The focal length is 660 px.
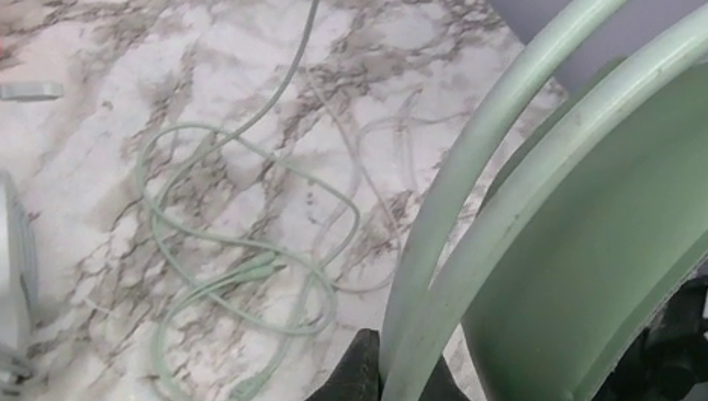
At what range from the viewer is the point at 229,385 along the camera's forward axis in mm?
472

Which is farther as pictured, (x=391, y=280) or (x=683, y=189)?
(x=391, y=280)

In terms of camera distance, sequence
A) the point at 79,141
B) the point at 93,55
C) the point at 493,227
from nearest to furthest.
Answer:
the point at 493,227
the point at 79,141
the point at 93,55

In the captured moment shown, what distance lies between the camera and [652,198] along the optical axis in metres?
0.101

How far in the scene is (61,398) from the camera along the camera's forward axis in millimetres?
426

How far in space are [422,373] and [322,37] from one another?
593 millimetres

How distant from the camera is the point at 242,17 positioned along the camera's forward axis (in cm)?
62.7

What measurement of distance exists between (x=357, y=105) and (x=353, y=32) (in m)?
0.088

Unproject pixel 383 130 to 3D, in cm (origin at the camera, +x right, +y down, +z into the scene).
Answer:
(3.0, -6.6, 64.0)

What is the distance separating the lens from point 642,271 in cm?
9.8

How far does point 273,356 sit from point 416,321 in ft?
1.360

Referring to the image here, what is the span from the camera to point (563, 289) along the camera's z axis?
0.106 metres

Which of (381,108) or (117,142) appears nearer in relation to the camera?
(117,142)

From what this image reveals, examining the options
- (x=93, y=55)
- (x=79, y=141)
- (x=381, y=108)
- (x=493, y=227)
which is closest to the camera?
(x=493, y=227)

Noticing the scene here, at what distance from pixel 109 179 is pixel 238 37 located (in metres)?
0.187

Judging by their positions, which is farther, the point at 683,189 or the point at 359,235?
the point at 359,235

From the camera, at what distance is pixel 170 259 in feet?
1.621

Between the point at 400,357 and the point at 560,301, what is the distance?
0.095 ft

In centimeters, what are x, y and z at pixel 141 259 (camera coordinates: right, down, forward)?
(-15.1, 4.3, 48.8)

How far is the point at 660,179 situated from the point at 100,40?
0.529 metres

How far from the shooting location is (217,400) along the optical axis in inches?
18.26

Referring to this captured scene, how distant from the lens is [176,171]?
0.529 m

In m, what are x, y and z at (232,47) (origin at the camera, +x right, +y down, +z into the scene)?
(-0.105, -0.133, 0.606)
